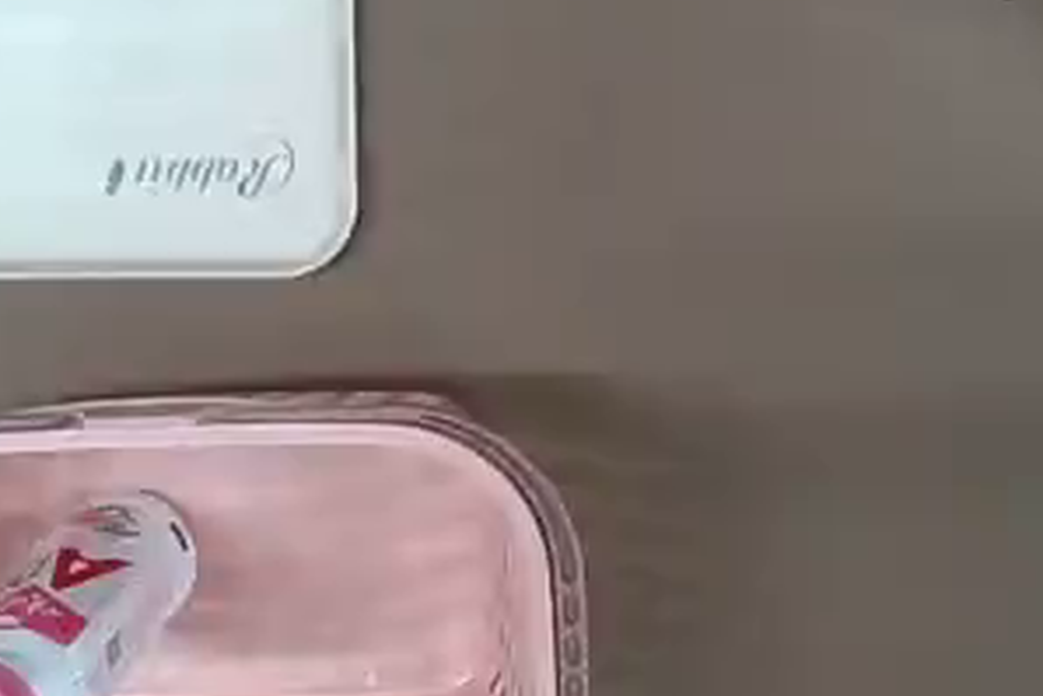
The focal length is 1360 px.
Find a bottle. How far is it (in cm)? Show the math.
Position in the image: (47, 655)
Endpoints: (7, 592), (118, 688)
Size in pixels = √((118 - 7)² + (688 - 592)²) = 147 px
Real size ≈ 5.5 cm
Distance from the camera = focal length × real size / size in pixels = 1360 × 5.5 / 147 = 50.9 cm
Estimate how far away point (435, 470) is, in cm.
62.8
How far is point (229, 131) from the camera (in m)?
0.61
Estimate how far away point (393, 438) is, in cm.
45.6
